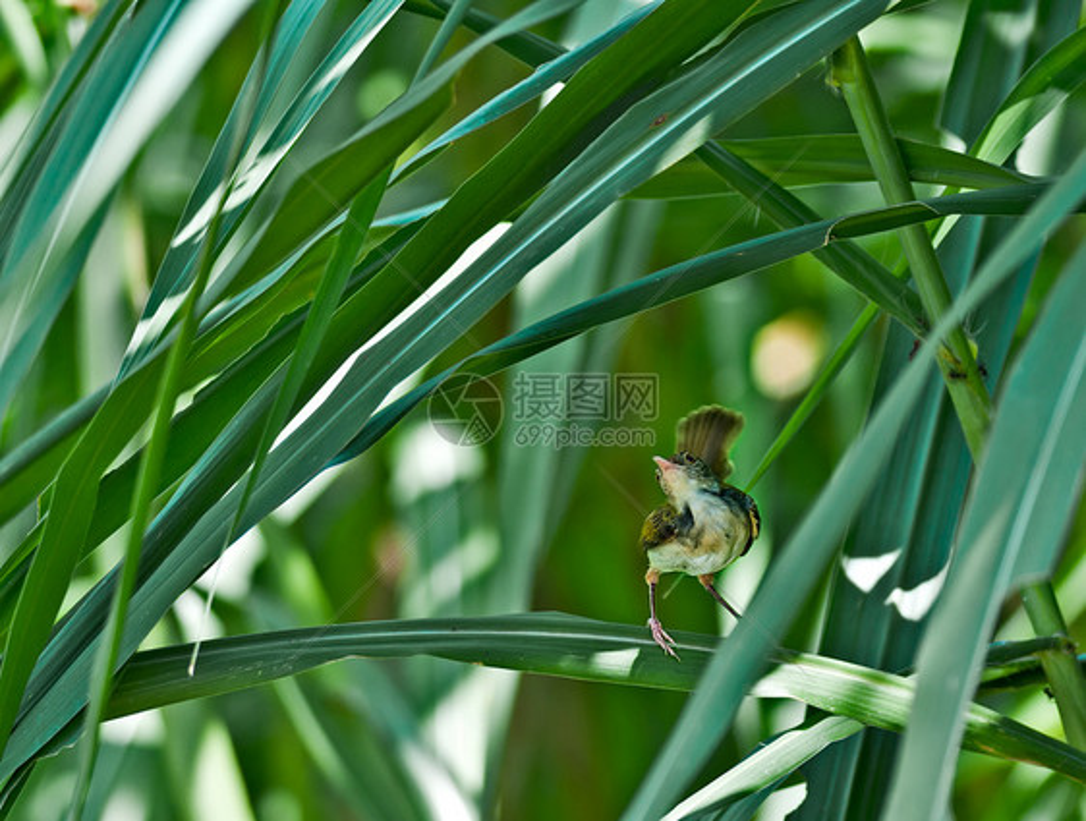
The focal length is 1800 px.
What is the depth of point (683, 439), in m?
0.663
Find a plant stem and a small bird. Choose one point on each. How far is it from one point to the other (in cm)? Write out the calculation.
Plant stem: pixel (914, 238), depth ≈ 68.5 cm
Small bird: pixel (698, 510), depth ≈ 64.8 cm
Gap in the image plane ≈ 13.3 cm
Depth gap = 68.5 − 64.8 = 3.7 cm
Distance = √(gap in the image plane² + depth gap²) = √(13.3² + 3.7²) = 13.8 cm
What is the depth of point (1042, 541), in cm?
46.6
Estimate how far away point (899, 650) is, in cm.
77.2
